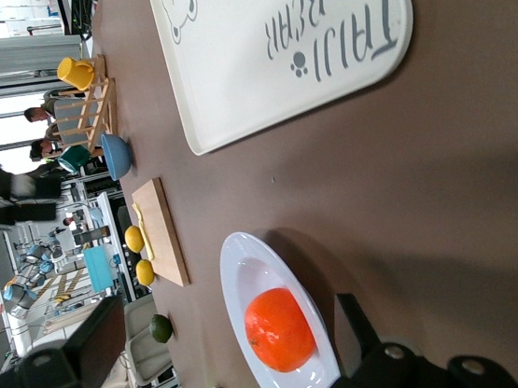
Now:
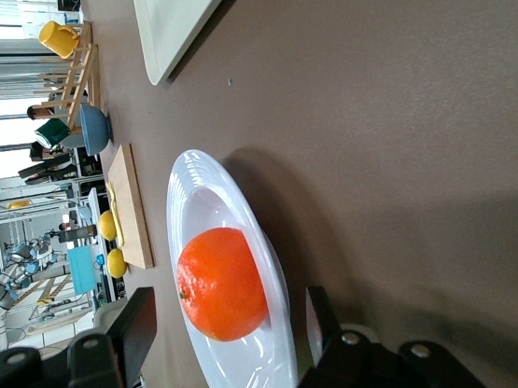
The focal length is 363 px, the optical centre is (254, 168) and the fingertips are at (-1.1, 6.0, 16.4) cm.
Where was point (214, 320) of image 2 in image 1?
[277, 359]
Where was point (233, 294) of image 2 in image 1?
[291, 341]
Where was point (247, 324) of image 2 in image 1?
[301, 359]
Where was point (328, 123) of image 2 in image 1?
[353, 223]
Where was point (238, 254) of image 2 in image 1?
[292, 312]
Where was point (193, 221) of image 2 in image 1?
[244, 277]
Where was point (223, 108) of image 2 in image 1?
[265, 194]
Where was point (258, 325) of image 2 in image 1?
[308, 360]
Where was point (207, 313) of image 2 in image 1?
[272, 354]
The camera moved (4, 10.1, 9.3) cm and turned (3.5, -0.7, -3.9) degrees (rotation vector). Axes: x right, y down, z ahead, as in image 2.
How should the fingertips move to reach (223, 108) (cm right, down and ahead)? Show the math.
Match in image 1: (265, 194)
Lens distortion: small
With the camera's turn undone = (265, 194) rotated by (-3.5, 0.7, 3.9) degrees = (267, 217)
Parallax in y = 217 - 108 = 109 px
Pixels from centre = 217 - 168 = 49 px
Depth = (focal length × move down - pixels from centre × move ahead) / parallax = (363 × 10.1 - 49 × 9.3) / 109 = (3666.3 - 455.7) / 109 = 3210.6 / 109 = 29.5 cm
Right of the camera = (x - centre x) × depth / focal length = (223 - 254) × 29.5 / 363 = -2.5 cm
Down from the camera = (y - centre y) × depth / focal length = (108 - 168) × 29.5 / 363 = -4.9 cm
From the fingertips = (right, down, depth) - fingertips = (-2.5, -4.9, 29.5) - (-1.1, 6.0, 16.4) = (-1.4, -10.9, 13.1) cm
Would the fingertips close on that exact spot? no
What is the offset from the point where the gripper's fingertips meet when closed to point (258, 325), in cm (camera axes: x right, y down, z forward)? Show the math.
Match in image 1: (308, 360)
Lens distortion: small
With the camera's turn undone = (308, 360) rotated by (-3.5, 0.7, 3.9) degrees = (300, 393)
Parallax in y = 393 - 325 = 68 px
Pixels from centre = 393 - 168 = 225 px
Depth = (focal length × move down - pixels from centre × move ahead) / parallax = (363 × 10.1 - 225 × 9.3) / 68 = (3666.3 - 2092.5) / 68 = 1573.8 / 68 = 23.1 cm
Right of the camera ≈ 0.2 cm
Down from the camera ≈ 10.2 cm
From the fingertips = (right, down, depth) - fingertips = (0.2, 10.2, 23.1) - (-1.1, 6.0, 16.4) = (1.3, 4.2, 6.7) cm
Would the fingertips close on that exact spot? no
